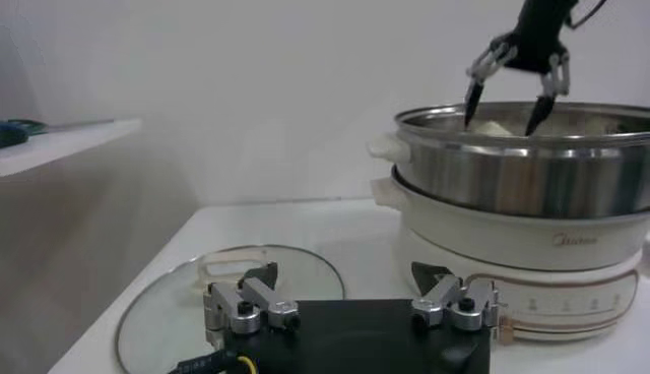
How far does the camera sit from point (x=615, y=303)? Reply in plain English.

It's about 13.0 in away.

What depth does the camera see point (x=559, y=207) at? Reply in plain English.

I'd estimate 11.2 in.

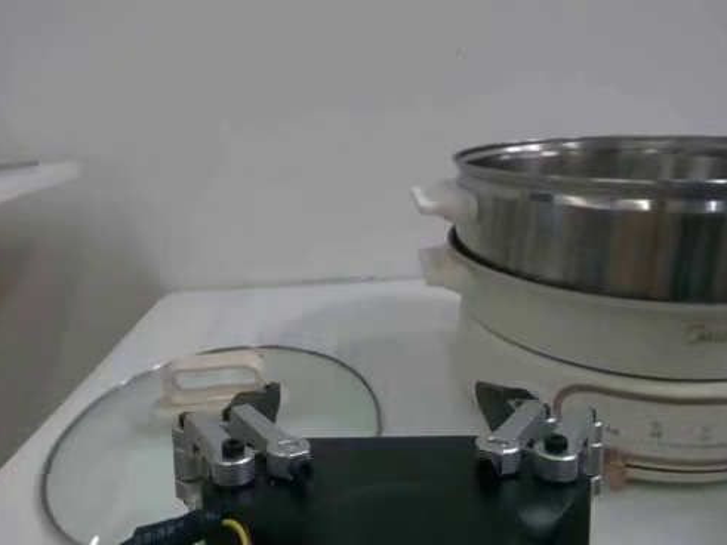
How far does the camera sit from point (x=707, y=37)? Reply in plain English.

It's about 26.0 in away.

What depth does the camera see point (x=184, y=311) at? Reply in plain English.

I'd estimate 26.8 in.

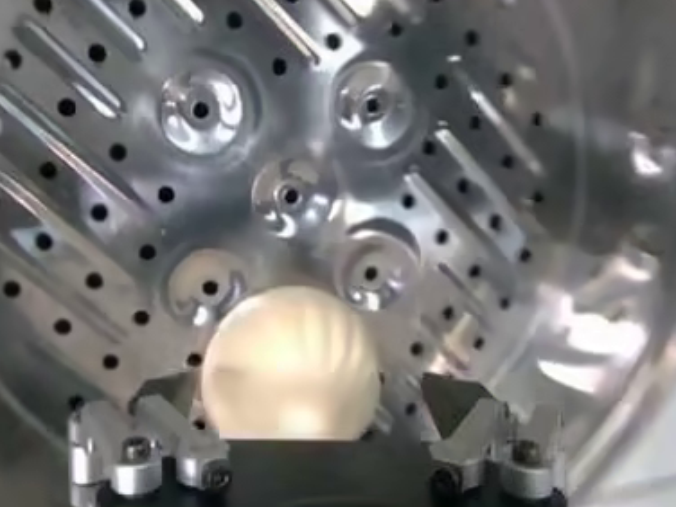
How far does the camera sit from point (x=480, y=171)? Reply in plain English.

It's about 10.6 in away.

What depth does the camera see point (x=597, y=342) at? Reply in plain English.

I'd estimate 10.1 in.

